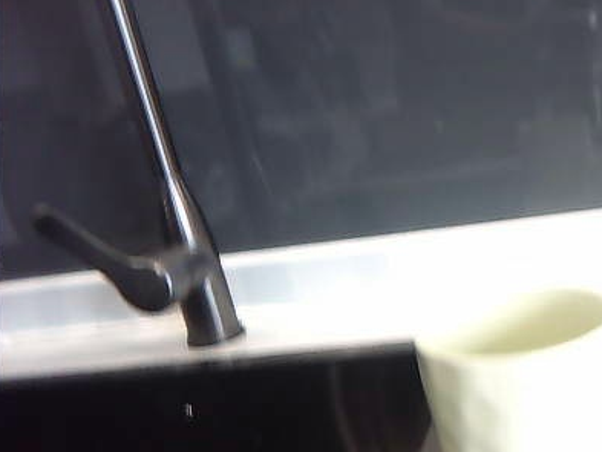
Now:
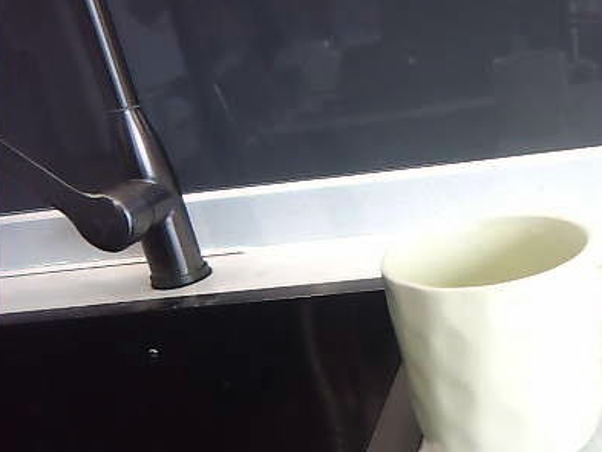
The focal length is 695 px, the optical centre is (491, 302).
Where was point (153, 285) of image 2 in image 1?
[190, 343]
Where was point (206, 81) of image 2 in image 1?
[244, 148]
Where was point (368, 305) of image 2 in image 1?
[396, 366]
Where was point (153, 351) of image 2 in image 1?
[188, 409]
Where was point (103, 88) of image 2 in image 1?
[147, 157]
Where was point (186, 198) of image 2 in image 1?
[222, 259]
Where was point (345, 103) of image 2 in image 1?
[376, 166]
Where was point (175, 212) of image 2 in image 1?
[212, 273]
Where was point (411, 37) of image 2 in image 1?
[439, 104]
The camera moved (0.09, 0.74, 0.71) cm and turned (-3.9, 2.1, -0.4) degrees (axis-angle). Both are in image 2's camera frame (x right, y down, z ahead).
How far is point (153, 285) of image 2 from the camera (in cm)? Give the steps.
Match in image 1: (190, 343)
Lens distortion: small
With the camera's turn undone = (190, 343) rotated by (3.9, -2.1, 0.4) degrees = (160, 294)
Disparity in y = 294 - 285 = 9 px, too small to triangulate
Depth by eye ~ 58.5 cm
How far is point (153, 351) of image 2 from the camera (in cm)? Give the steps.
Match in image 1: (188, 409)
Lens distortion: small
With the camera's turn undone = (188, 409) rotated by (3.9, -2.1, 0.4) degrees = (159, 360)
Disparity in y = 360 - 351 = 9 px, too small to triangulate
Depth by eye ~ 51.5 cm
